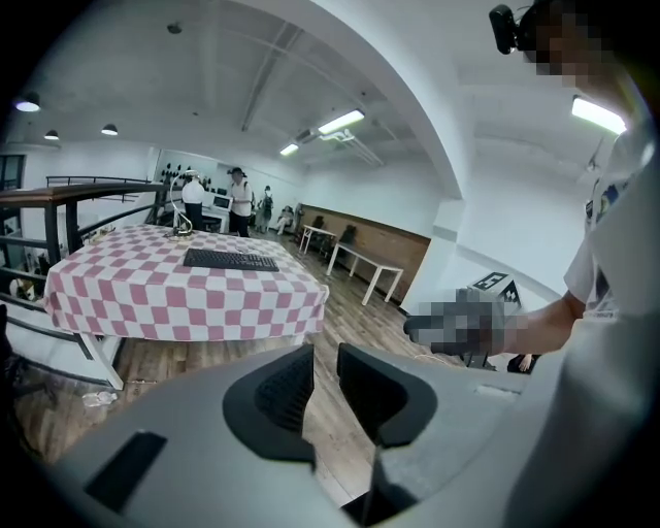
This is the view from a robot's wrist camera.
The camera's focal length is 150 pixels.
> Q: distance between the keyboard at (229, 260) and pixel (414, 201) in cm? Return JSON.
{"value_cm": 340}
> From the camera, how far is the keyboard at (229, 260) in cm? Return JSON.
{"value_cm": 67}
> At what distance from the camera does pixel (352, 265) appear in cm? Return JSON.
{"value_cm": 421}
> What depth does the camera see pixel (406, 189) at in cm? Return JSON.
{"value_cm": 300}
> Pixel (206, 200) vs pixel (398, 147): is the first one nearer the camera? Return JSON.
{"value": true}
